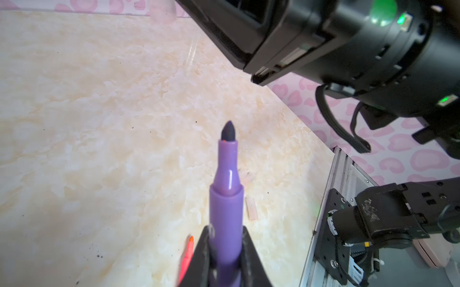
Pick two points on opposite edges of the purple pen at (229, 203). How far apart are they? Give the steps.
True size ~ 1.4 cm
Edges: (209, 203), (243, 204)
Apparent size = sqrt((243 - 209)**2 + (204 - 203)**2) = 34 px
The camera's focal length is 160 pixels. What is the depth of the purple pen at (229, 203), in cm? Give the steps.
Depth = focal length * true size / apparent size = 160 * 1.4 / 34 = 6.6 cm
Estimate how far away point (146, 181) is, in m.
0.25
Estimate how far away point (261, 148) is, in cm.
40.9
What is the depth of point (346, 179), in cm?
50.1
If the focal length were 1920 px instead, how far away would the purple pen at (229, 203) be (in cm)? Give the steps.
Depth = focal length * true size / apparent size = 1920 * 1.4 / 34 = 79.1 cm
